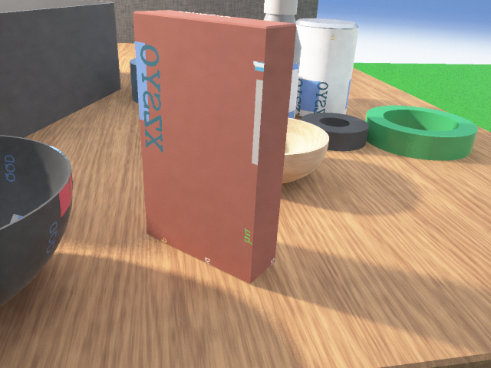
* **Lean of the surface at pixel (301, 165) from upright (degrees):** 11
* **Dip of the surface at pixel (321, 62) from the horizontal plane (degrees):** 90
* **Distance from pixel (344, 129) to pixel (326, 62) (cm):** 9.6
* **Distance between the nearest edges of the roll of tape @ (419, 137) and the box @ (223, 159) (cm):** 22.9
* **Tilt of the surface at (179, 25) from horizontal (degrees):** 90
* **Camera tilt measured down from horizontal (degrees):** 26
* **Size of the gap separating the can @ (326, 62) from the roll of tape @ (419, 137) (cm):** 3.8
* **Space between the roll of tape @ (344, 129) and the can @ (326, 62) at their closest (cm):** 2.4
